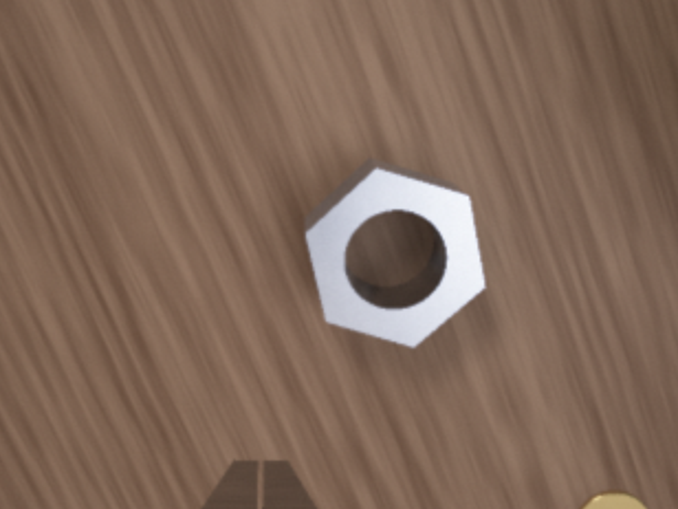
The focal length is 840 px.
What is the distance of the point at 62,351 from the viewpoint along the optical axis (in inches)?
8.79

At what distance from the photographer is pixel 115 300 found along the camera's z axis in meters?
0.221

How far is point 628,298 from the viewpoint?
0.744 feet

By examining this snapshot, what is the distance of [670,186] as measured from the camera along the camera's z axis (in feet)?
0.723

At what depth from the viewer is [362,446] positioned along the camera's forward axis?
9.19 inches

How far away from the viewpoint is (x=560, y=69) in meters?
0.212

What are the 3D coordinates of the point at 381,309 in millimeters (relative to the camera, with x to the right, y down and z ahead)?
(10, 13, 203)

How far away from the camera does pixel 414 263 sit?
22.2 cm

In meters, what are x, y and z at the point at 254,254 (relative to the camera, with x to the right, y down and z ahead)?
(-0.022, 0.000, 0.219)

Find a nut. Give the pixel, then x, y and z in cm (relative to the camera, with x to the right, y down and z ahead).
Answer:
(410,298), at (1.7, 1.1, 20.9)

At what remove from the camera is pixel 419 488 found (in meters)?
0.237
